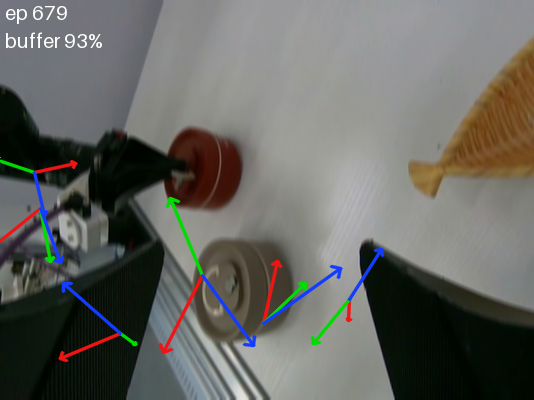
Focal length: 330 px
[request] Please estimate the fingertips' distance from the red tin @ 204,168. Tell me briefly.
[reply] Approximately 306 millimeters.
